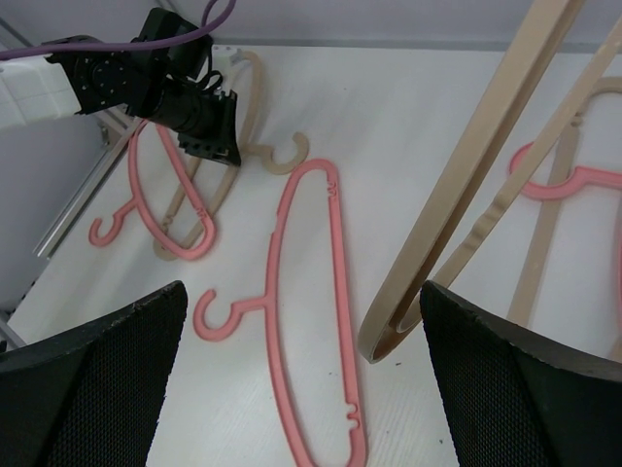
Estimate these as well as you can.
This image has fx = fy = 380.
please estimate depth for the surface at x=76, y=177
Give it in millimeters. Answer: 779 millimeters
Of the surface at x=412, y=382 and the surface at x=222, y=334, is the latter farther from the camera? Reply YES or NO. Answer: YES
For the surface at x=431, y=301 and the surface at x=400, y=424, which is farther from the camera? Answer: the surface at x=400, y=424
quick q: the surface at x=14, y=117 under 210 millimeters from the cam? Reply YES or NO. Answer: NO
